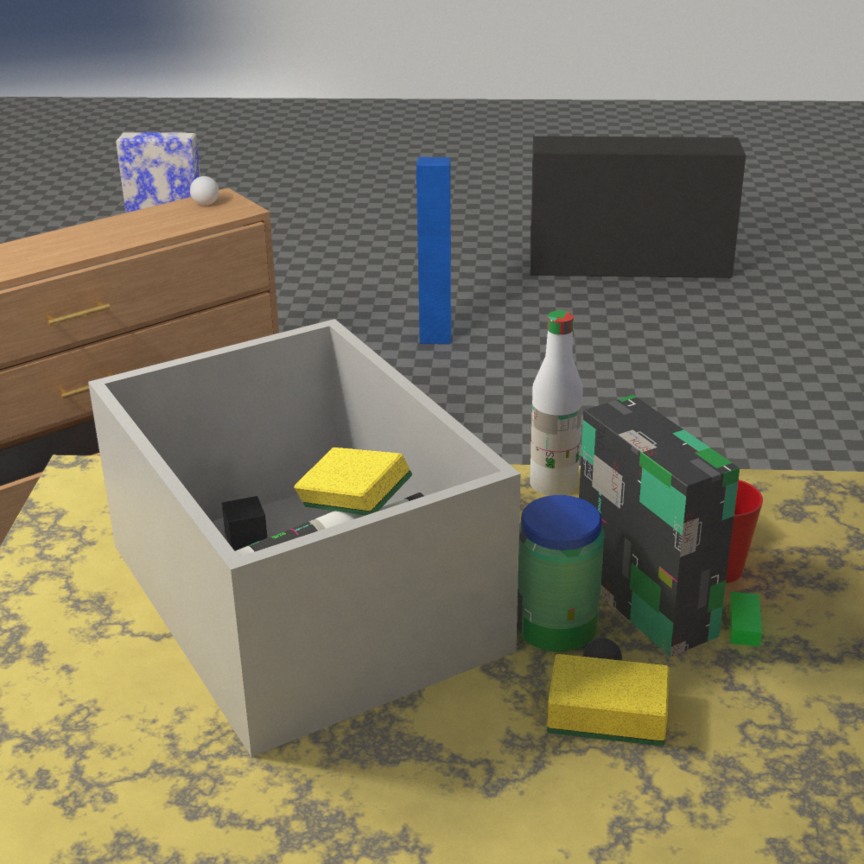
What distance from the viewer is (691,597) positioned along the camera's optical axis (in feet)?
4.461

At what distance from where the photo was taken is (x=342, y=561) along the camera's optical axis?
4.003 ft

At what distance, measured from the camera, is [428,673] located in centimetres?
134.5

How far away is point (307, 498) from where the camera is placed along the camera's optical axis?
1388 millimetres

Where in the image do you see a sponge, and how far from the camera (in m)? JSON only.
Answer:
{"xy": [608, 700], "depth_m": 1.273}

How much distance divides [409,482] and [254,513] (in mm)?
193

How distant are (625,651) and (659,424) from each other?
0.240 meters

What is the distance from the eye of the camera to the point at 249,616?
119.3 cm

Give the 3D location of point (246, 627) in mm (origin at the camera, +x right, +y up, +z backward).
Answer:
(-166, -175, -1197)

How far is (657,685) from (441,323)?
254.7 cm

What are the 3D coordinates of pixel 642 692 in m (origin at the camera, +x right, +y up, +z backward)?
(0.202, -0.250, -1.282)

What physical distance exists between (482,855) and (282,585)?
0.293m

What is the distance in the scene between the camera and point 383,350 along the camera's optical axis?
12.397 ft

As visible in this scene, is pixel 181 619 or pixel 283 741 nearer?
pixel 283 741

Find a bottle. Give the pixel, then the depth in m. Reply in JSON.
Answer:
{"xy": [556, 413], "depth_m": 1.592}

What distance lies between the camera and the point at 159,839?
1.184 m

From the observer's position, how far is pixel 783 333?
3.841 meters

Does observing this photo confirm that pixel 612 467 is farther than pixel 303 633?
Yes

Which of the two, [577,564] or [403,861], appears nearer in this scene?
[403,861]
